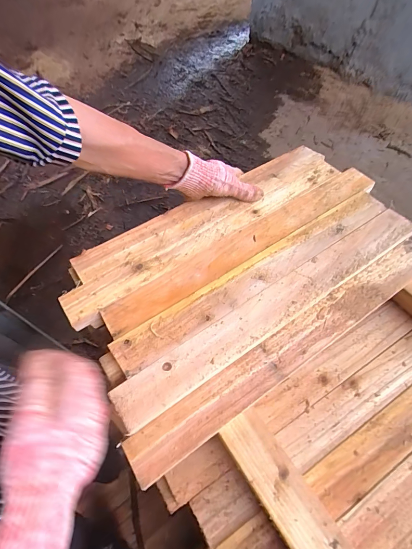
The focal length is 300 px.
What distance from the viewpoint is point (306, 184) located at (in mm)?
523

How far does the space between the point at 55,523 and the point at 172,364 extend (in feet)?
0.57

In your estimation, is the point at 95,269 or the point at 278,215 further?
the point at 278,215

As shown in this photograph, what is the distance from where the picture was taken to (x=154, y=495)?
1005 mm

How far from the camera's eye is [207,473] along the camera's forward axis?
1.212ft

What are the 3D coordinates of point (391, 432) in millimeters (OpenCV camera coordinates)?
(238, 202, 385)

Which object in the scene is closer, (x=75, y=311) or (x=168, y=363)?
(x=168, y=363)

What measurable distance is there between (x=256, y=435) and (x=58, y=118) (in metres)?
0.40

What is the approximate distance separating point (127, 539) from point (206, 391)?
93.2 cm

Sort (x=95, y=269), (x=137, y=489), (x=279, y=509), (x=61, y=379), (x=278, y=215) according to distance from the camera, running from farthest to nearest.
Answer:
1. (x=137, y=489)
2. (x=278, y=215)
3. (x=95, y=269)
4. (x=279, y=509)
5. (x=61, y=379)

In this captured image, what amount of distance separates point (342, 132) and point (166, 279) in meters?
2.22

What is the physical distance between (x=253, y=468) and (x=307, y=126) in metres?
2.24

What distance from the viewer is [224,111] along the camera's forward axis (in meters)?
2.51

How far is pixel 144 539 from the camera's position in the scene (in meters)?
0.93

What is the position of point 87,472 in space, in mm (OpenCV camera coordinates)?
(-99, 164, 249)

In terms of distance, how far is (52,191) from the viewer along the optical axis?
2.27 meters

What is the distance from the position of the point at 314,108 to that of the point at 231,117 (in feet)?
2.08

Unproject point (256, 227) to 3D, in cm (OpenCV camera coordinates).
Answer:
(7.9, -7.4, 47.3)

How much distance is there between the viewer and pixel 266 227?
18.57 inches

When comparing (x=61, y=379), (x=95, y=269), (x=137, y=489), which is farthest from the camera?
(x=137, y=489)

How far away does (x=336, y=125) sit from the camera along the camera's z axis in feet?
6.93

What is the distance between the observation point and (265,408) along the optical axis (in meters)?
0.41

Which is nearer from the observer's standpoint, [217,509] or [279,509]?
[279,509]
